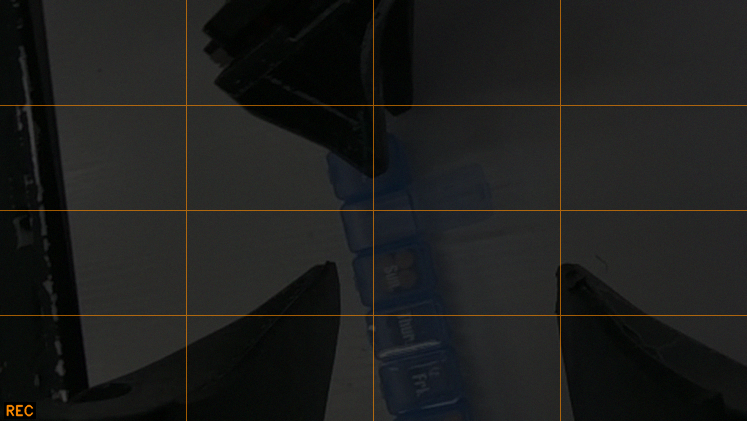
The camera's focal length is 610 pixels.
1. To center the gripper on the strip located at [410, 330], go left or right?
left
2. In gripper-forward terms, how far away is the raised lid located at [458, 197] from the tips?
about 12.8cm
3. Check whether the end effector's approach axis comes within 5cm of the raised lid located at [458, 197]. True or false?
false
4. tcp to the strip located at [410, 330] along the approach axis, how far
about 6.5cm
